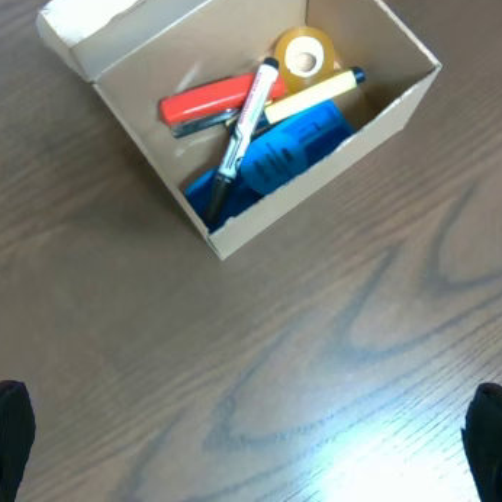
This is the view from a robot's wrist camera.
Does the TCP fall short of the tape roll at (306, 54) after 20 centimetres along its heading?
Yes
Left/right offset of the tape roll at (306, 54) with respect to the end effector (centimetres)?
That's 5.3 centimetres right.
